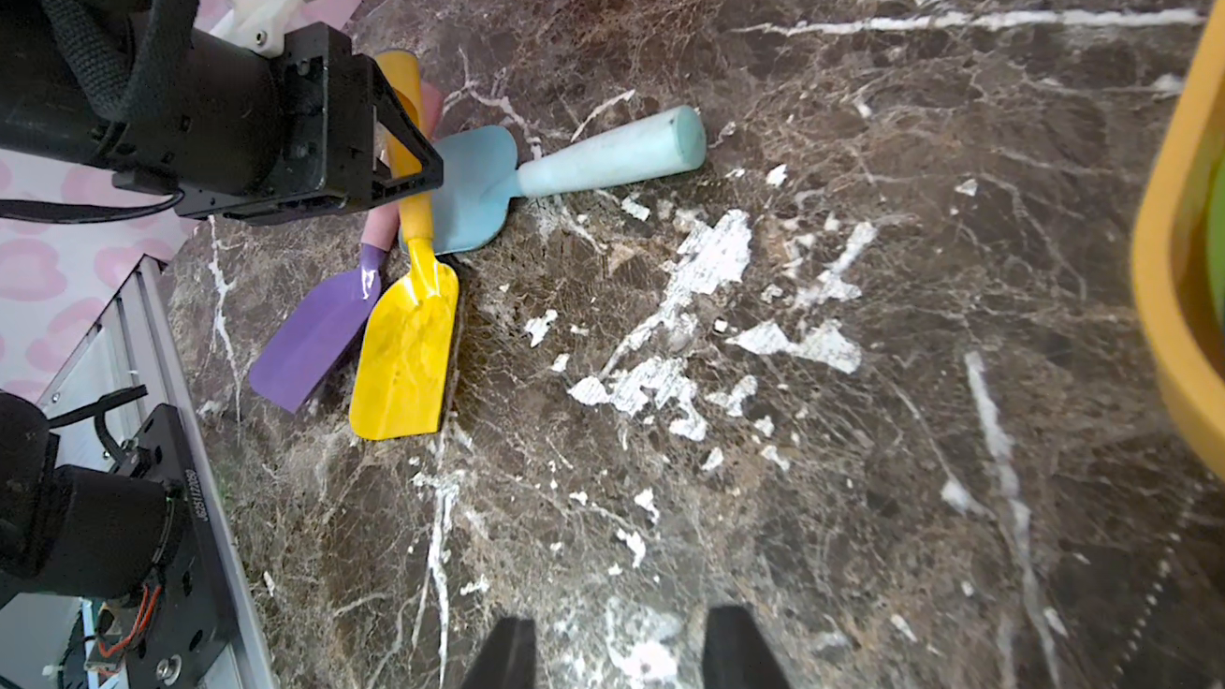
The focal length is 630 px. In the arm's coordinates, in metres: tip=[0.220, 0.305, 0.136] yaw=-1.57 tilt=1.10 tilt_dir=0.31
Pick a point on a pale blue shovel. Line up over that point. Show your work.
Pale blue shovel: pixel (660, 144)
Going straight down, the gripper lands at: (822, 683)
Error right in the picture ≈ -0.027 m
Error up in the picture ≈ 0.182 m
Picture right, in the arm's axes = (cos(yaw), sin(yaw)) = (cos(-1.57), sin(-1.57)) = (0.001, -1.000)
Picture up, in the arm's axes = (-sin(yaw), cos(yaw)) = (1.000, 0.001)
Move = error right × picture right + error up × picture up = -0.027 × (0.001, -1.000) + 0.182 × (1.000, 0.001) = (0.182, 0.027) m
New position = tip + move = (0.220, 0.305) + (0.182, 0.027) = (0.402, 0.332) m
Distance to move = √(0.182² + 0.027²) = 0.184 m
Already lined up (within 0.02 m)? 0.184 ≥ 0.02, so no
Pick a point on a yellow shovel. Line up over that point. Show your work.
Yellow shovel: pixel (399, 394)
Going straight down, the gripper lands at: (822, 683)
Error right in the picture ≈ -0.197 m
Error up in the picture ≈ 0.122 m
Picture right, in the arm's axes = (cos(yaw), sin(yaw)) = (cos(-1.57), sin(-1.57)) = (0.001, -1.000)
Picture up, in the arm's axes = (-sin(yaw), cos(yaw)) = (1.000, 0.001)
Move = error right × picture right + error up × picture up = -0.197 × (0.001, -1.000) + 0.122 × (1.000, 0.001) = (0.122, 0.197) m
New position = tip + move = (0.220, 0.305) + (0.122, 0.197) = (0.342, 0.502) m
Distance to move = √(0.122² + 0.197²) = 0.232 m
Already lined up (within 0.02 m)? 0.232 ≥ 0.02, so no
